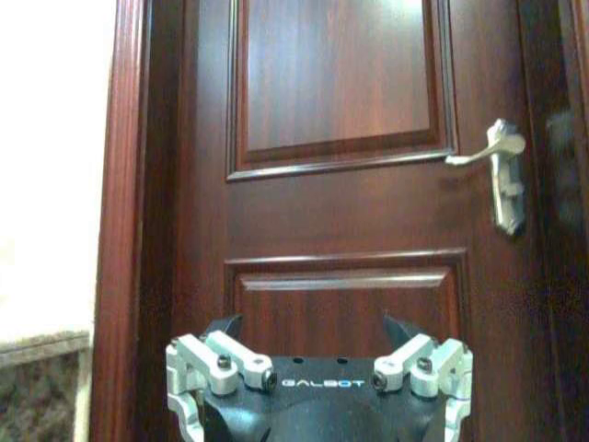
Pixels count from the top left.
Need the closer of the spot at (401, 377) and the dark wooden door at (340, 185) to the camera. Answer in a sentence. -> Weighing the spot at (401, 377) against the dark wooden door at (340, 185) for camera distance, the nearer is the spot at (401, 377).
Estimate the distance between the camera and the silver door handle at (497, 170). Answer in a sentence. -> The silver door handle at (497, 170) has a depth from the camera of 51 cm.
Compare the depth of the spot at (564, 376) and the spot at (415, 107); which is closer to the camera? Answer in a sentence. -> Comparing how far the spot at (564, 376) and the spot at (415, 107) are from the camera, the nearer is the spot at (564, 376).
